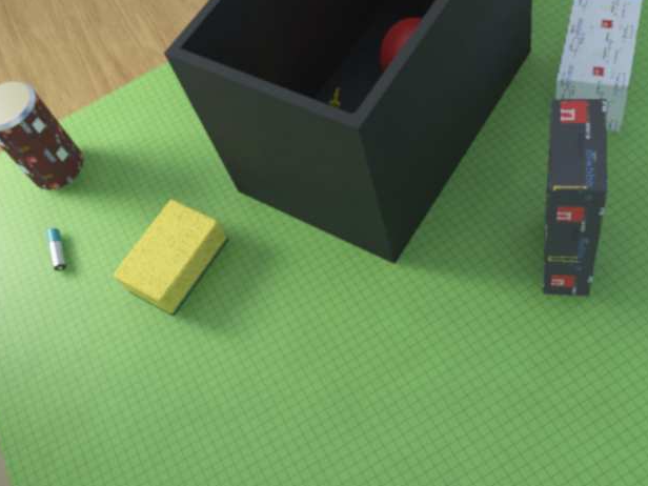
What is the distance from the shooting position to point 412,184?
0.755 meters

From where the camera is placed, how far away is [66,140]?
0.909 m

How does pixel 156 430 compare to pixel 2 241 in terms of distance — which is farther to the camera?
pixel 2 241

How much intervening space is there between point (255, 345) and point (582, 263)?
1.032ft

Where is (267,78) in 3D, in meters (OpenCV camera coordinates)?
(-0.058, -0.169, 0.827)

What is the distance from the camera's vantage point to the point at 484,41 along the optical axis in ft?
2.507

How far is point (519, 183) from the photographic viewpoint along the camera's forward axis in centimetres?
81.6

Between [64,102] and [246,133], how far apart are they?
157.8 centimetres

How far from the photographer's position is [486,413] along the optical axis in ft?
2.323

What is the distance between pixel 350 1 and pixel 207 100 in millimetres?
265

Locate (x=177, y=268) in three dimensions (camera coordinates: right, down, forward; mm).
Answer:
(-146, 26, 803)

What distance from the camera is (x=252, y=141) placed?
2.446 ft

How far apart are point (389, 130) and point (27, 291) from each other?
0.453 metres

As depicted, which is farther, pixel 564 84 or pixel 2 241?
pixel 2 241

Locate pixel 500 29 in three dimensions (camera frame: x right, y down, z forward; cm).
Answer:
(17.2, -20.8, 78.8)

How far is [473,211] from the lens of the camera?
0.811 metres

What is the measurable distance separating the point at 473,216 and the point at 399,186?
4.62 inches

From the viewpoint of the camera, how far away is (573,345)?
72.2 cm

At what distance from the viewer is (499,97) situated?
0.867 meters

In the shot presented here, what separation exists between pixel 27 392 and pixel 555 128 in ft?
1.855
